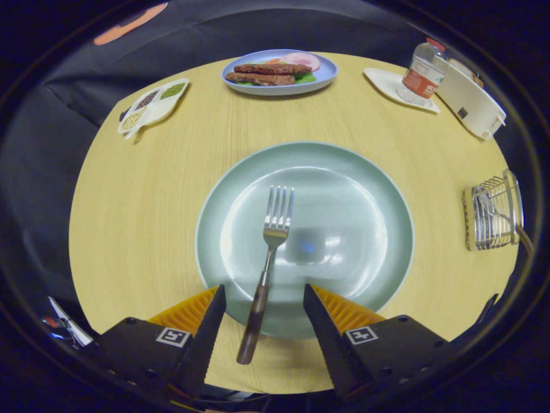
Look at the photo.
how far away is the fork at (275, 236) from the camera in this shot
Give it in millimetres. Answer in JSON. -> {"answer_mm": 178}
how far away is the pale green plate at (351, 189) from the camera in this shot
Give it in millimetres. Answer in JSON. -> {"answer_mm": 183}
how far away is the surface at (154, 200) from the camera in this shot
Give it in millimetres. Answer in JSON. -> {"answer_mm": 214}
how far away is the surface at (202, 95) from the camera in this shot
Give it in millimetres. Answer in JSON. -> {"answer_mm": 272}
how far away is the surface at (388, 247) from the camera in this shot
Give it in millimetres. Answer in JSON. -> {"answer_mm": 160}
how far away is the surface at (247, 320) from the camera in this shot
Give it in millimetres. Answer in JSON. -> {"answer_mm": 135}
